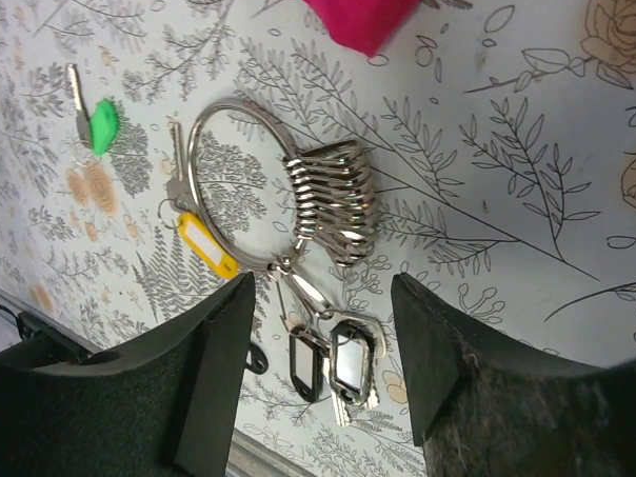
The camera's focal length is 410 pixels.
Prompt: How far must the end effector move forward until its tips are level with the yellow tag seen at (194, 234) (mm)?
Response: 68 mm.

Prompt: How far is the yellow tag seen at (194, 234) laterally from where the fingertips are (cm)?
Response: Left 7.5 cm.

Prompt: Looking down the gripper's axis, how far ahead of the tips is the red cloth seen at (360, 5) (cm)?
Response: 4.5 cm.

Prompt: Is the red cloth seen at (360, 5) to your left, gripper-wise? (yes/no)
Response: No.

